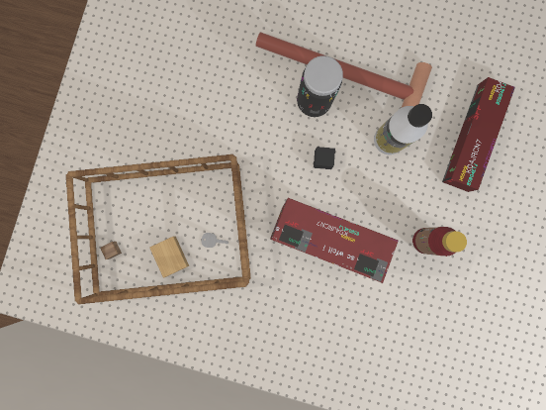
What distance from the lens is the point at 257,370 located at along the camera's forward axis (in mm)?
721

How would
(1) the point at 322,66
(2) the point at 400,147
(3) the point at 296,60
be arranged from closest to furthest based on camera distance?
(1) the point at 322,66
(2) the point at 400,147
(3) the point at 296,60

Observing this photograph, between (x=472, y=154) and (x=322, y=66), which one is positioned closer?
(x=322, y=66)

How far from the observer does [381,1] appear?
0.77m

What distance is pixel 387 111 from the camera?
75.8cm

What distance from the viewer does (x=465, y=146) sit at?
718 millimetres

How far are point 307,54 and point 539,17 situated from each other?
0.42 m

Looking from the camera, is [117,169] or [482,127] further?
[482,127]

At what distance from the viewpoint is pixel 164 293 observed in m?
0.65

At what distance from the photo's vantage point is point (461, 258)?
2.434 ft

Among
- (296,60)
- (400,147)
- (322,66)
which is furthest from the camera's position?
(296,60)

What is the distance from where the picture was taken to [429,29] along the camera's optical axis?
2.529ft

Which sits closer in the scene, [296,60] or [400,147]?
[400,147]

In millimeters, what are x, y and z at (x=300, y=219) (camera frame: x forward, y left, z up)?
(548, -35, -18)

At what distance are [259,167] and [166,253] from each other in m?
0.21

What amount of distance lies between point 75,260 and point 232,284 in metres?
0.24

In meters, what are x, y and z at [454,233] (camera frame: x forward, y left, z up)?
(0.625, -0.261, -0.041)

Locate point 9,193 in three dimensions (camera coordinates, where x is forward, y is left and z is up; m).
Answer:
(1.409, 0.880, 0.038)

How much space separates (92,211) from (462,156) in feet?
2.06

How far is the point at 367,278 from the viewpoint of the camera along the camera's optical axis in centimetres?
73.6

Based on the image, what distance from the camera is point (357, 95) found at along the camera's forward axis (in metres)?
0.76

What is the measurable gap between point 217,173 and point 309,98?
0.670 ft

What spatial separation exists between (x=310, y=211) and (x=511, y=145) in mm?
437
